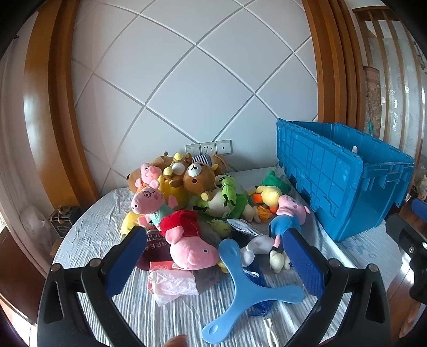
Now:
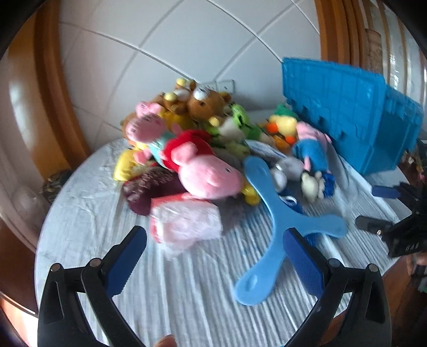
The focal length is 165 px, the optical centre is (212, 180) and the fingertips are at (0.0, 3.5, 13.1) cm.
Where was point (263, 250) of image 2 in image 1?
[227, 308]
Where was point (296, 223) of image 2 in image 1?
[254, 292]
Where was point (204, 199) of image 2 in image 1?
[186, 270]
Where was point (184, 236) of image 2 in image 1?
[170, 293]
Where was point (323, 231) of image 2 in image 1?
[278, 299]
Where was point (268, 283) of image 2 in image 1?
[225, 331]
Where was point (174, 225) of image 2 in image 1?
[163, 285]
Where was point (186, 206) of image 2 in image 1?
[172, 274]
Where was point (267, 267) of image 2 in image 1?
[225, 320]
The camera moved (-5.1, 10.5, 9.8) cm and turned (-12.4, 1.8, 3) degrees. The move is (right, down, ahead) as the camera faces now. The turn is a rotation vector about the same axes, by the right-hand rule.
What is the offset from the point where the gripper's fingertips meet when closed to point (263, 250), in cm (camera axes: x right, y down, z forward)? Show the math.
In image 1: (227, 308)
Lens distortion: large, but it has little effect on this depth
Corrected for the turn = (227, 308) rotated by (12.4, -1.8, -3) degrees = (225, 257)
Shift in x = 225 - 263 = -38 px
Pixels from centre = 225 - 212 = 13 px
Depth = (focal length × move right - pixels from centre × move ahead) / shift = (165 × (-5.1) - 13 × 9.8) / (-38) = (-841.5 - 127.4) / (-38) = -968.9 / (-38) = 25.5 cm
Right of the camera ≈ 8.8 cm
Down from the camera ≈ 12.1 cm
From the fingertips = (right, down, depth) - fingertips = (8.8, 12.1, 25.5) - (0.0, 3.5, 13.1) = (8.8, 8.6, 12.4) cm
Between the fingers? no
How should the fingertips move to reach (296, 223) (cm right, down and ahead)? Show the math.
In image 1: (254, 292)
Lens distortion: large, but it has little effect on this depth
Corrected for the turn = (254, 292) rotated by (12.4, -1.8, -3) degrees = (249, 243)
Shift in x = 249 - 296 = -47 px
Pixels from centre = 249 - 212 = 37 px
Depth = (focal length × move right - pixels from centre × move ahead) / shift = (165 × (-5.1) - 37 × 9.8) / (-47) = (-841.5 - 362.6) / (-47) = -1204.1 / (-47) = 25.6 cm
Right of the camera ≈ 14.9 cm
Down from the camera ≈ 7.5 cm
From the fingertips = (right, down, depth) - fingertips = (14.9, 7.5, 25.6) - (0.0, 3.5, 13.1) = (14.9, 4.0, 12.5) cm
Between the fingers? no
